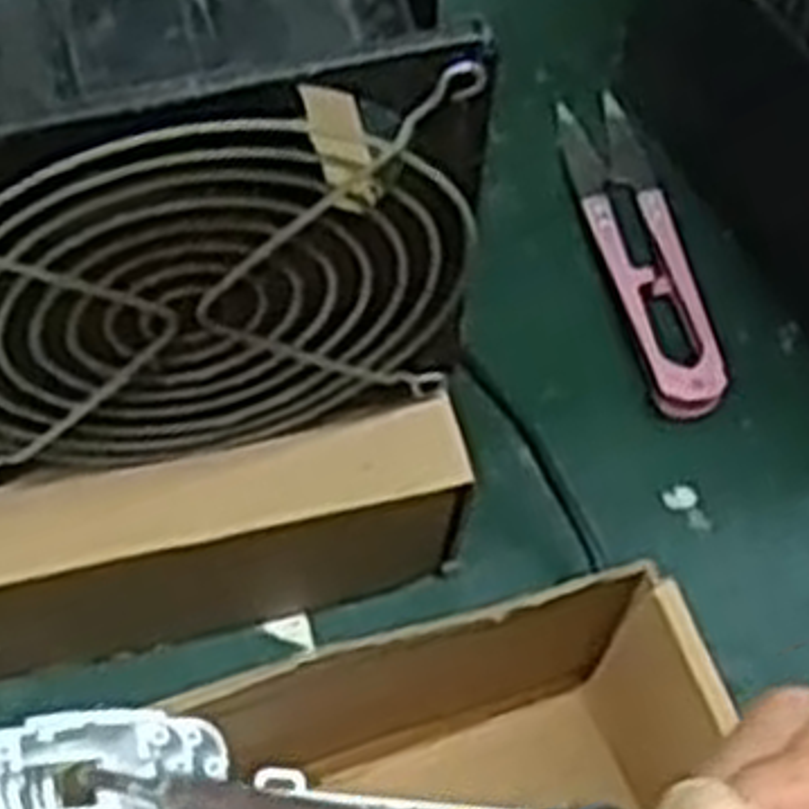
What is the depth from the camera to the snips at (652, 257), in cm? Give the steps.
Opposite edges: (565, 103), (689, 422)
Physical size across the view ≈ 9.4 cm
Size in the image = √((689 − 565)² + (422 − 103)²) = 342 px
Focal length ≈ 1700 px
Distance from the camera = focal length × physical size / size in the image = 1700 × 9.4 / 342 = 46.7 cm
